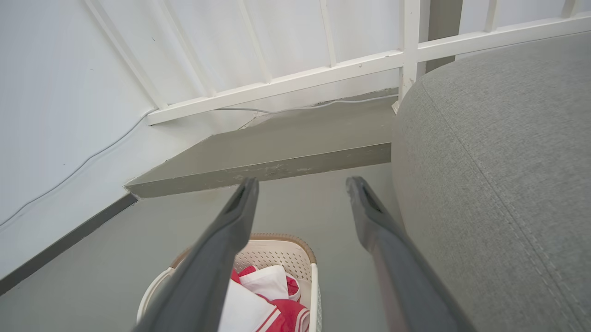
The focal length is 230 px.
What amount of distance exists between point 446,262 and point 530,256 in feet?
0.261

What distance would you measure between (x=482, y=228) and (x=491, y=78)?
189 mm

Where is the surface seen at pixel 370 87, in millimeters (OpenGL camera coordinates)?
(284, 293, -878)

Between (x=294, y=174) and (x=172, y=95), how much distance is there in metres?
0.528

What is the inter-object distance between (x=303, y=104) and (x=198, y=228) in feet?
2.017

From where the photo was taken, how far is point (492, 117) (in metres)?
0.224

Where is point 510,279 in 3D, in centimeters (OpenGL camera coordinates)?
(14.8, -8.2, -15.0)

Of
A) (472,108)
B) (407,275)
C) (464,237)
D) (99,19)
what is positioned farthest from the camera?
(99,19)

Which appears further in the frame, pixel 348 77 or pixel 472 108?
pixel 348 77

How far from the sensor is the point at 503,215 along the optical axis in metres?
0.172

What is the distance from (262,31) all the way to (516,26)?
74.9cm

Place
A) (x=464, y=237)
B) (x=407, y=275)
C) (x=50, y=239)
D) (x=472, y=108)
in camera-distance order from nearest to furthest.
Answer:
(x=407, y=275) < (x=464, y=237) < (x=472, y=108) < (x=50, y=239)

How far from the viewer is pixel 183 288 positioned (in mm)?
59

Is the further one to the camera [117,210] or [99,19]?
[117,210]

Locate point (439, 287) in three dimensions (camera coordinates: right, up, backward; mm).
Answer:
(38, -34, -60)

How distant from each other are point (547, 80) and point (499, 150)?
0.104 metres

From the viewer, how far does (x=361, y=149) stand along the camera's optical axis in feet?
2.107

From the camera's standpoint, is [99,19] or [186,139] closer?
[99,19]

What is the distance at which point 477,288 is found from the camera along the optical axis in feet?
0.568

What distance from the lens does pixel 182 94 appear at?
2.704ft

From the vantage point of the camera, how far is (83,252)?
71.8 cm

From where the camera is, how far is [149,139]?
81.1 centimetres

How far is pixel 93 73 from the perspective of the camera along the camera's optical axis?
2.119 feet
